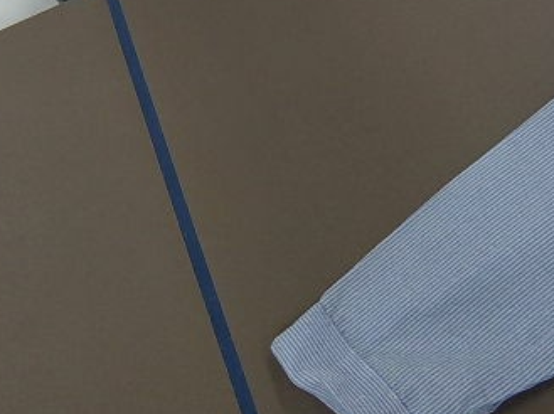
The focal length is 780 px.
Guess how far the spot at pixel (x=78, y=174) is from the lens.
23.3 inches
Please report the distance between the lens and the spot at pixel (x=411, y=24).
22.6 inches
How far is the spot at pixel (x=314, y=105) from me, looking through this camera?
22.5 inches
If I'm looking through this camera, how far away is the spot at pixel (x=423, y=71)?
22.1 inches
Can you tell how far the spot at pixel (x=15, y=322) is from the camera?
22.2 inches
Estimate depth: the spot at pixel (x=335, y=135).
22.0 inches
